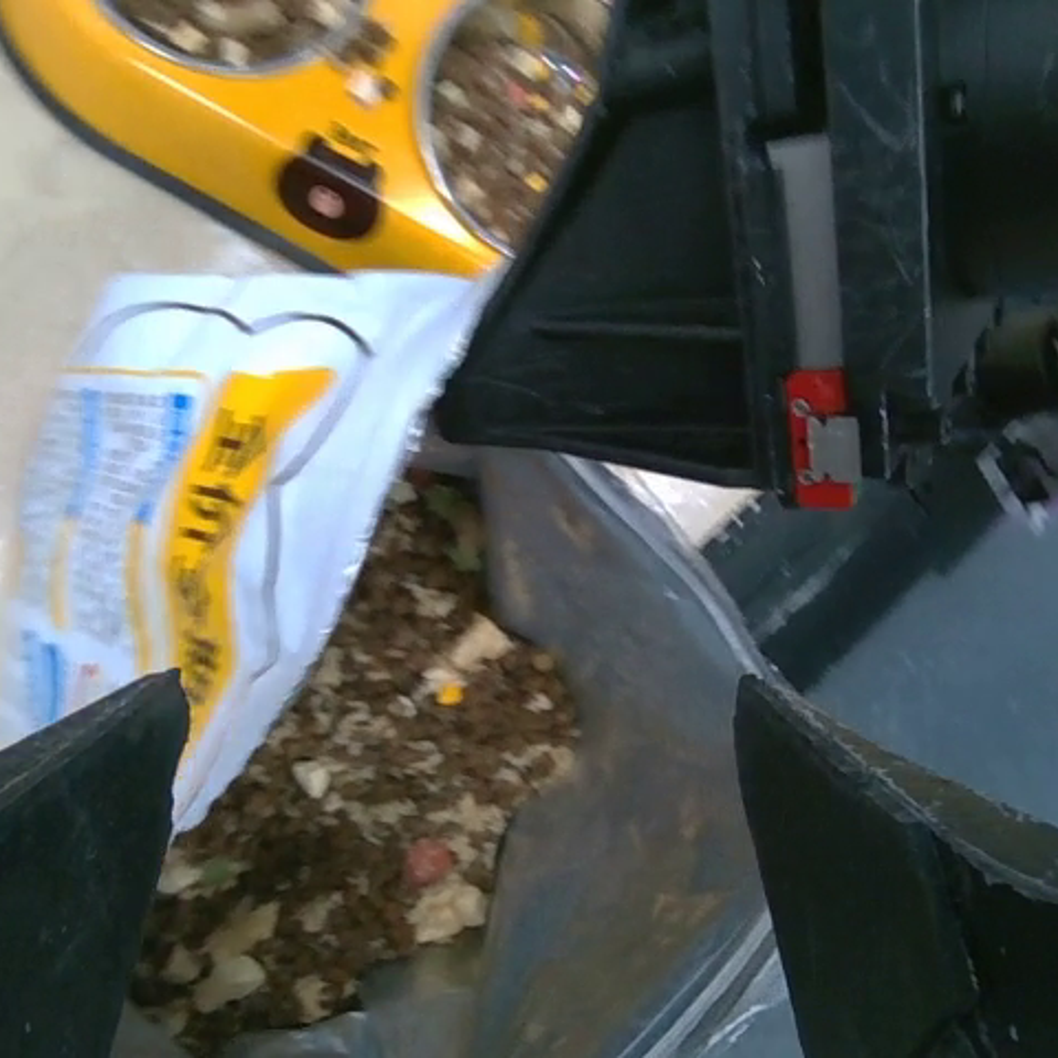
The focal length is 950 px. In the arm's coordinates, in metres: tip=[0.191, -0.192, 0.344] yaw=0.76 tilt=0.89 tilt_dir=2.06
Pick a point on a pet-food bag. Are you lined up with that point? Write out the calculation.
Pet-food bag: at (232, 428)
Where the gripper would land if lowered straight down: (273, 587)
Offset right in the picture ≈ -0.031 m
Offset up in the picture ≈ 0.047 m
Picture right, in the arm's axes = (cos(yaw), sin(yaw)) = (cos(0.76), sin(0.76)) = (0.725, 0.689)
Picture up, in the arm's axes = (-sin(yaw), cos(yaw)) = (-0.689, 0.725)
Move = offset right × picture right + offset up × picture up = -0.031 × (0.725, 0.689) + 0.047 × (-0.689, 0.725) = (-0.055, 0.013) m
Goal = tip + move = (0.191, -0.192) + (-0.055, 0.013) = (0.136, -0.179) m
Distance to move = √((-0.055)² + 0.013²) = 0.057 m
Lined up (within 0.02 m)? 0.057 ≥ 0.02, so no
